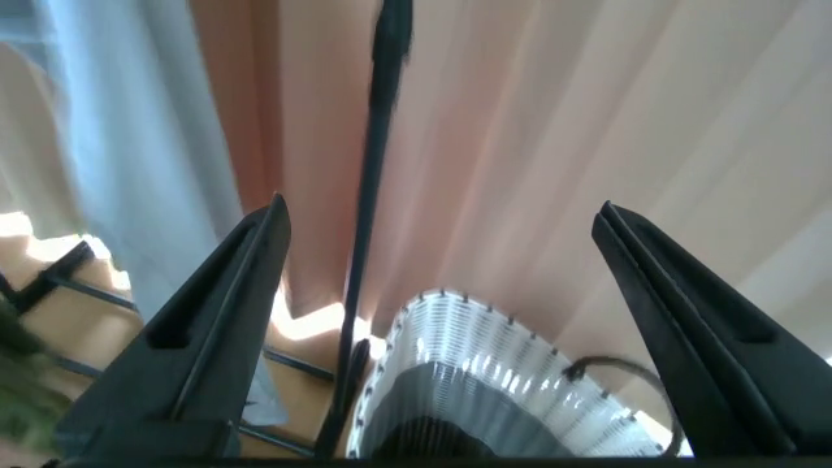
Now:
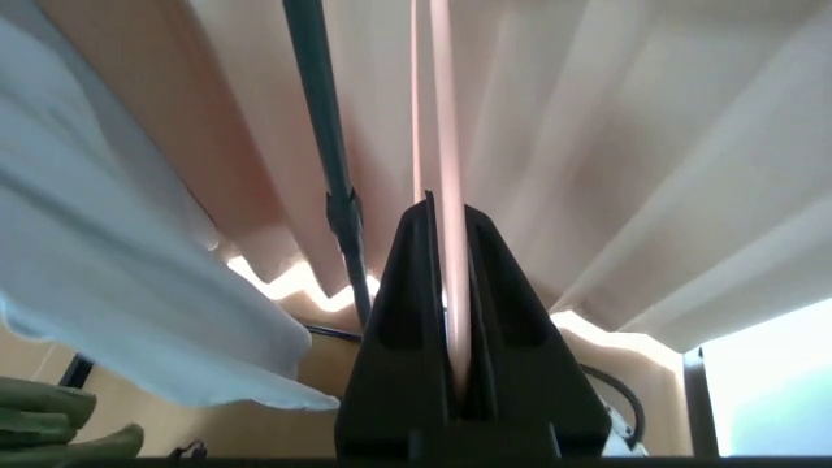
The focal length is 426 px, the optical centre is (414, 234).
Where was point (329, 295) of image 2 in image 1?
[294, 315]
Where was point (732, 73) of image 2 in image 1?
[780, 19]
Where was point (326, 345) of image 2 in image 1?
[278, 373]
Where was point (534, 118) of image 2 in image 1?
[570, 72]
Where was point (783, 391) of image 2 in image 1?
out of view
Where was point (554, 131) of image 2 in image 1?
[587, 93]
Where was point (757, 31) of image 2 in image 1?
out of view
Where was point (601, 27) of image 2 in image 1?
out of view
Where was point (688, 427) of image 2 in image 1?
out of view
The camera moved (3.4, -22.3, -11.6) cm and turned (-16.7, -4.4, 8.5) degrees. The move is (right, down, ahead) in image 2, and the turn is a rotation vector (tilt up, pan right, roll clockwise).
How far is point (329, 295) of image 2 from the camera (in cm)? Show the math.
In image 1: (294, 315)
Lens distortion: small
With the camera's turn undone = (294, 315) rotated by (16.7, 4.4, -8.5) degrees = (334, 204)
Shift in y = 204 − 295 = -91 px
Pixels from centre = 204 − 234 = -30 px
Depth = (focal length × move down − pixels from centre × move ahead) / shift = (426 × (-22.3) − (-30) × (-11.6)) / (-91) = (-9499.8 − 348) / (-91) = -9847.8 / (-91) = 108.2 cm
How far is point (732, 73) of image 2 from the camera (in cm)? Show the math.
In image 1: (780, 19)
Lens distortion: small
With the camera's turn undone = (780, 19) rotated by (16.7, 4.4, -8.5) degrees = (894, -282)
Shift in y = -282 − 73 = -355 px
Pixels from centre = -282 − 234 = -516 px
Depth = (focal length × move down − pixels from centre × move ahead) / shift = (426 × (-22.3) − (-516) × (-11.6)) / (-355) = (-9499.8 − 5985.6) / (-355) = -15485.4 / (-355) = 43.6 cm
